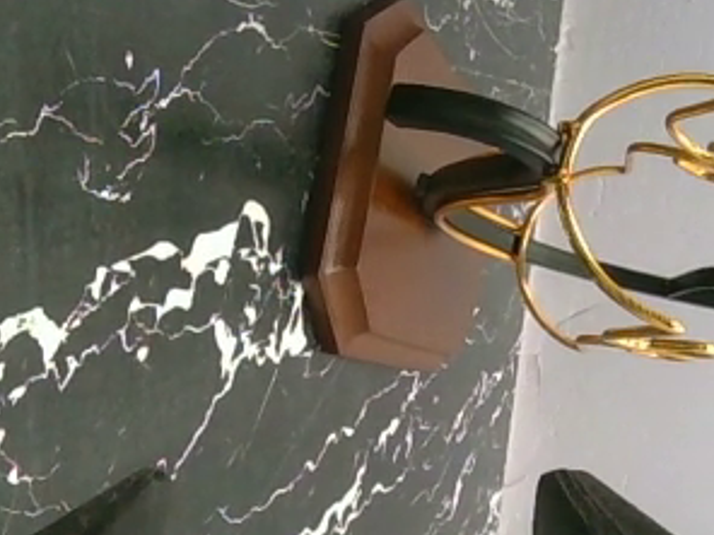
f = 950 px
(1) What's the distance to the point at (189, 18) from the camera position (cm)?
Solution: 24.8 centimetres
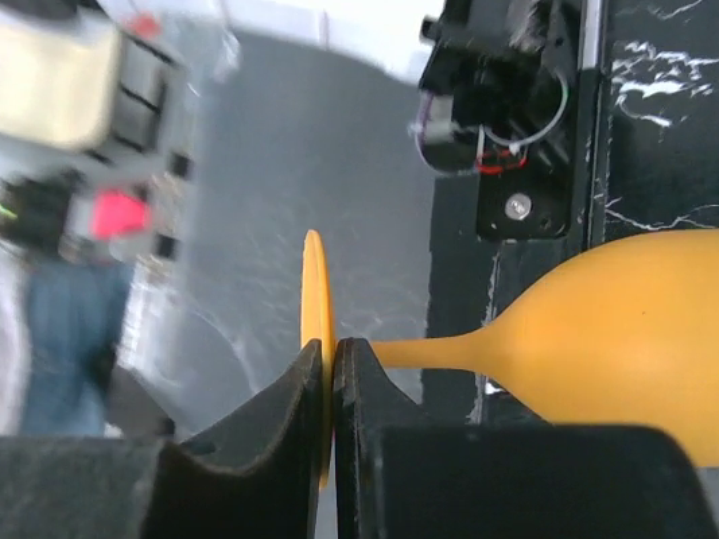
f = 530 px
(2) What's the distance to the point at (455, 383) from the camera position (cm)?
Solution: 39.5 centimetres
